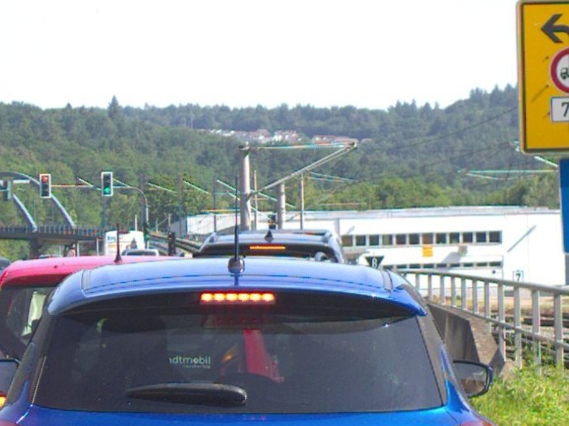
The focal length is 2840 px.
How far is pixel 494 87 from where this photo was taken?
72.8ft

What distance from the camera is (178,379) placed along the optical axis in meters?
7.97

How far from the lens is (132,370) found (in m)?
9.08

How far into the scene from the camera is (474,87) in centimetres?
2232

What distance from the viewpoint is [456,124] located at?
872 inches

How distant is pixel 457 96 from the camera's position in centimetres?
2201

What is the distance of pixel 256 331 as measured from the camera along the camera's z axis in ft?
26.2

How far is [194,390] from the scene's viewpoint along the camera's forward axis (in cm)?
897
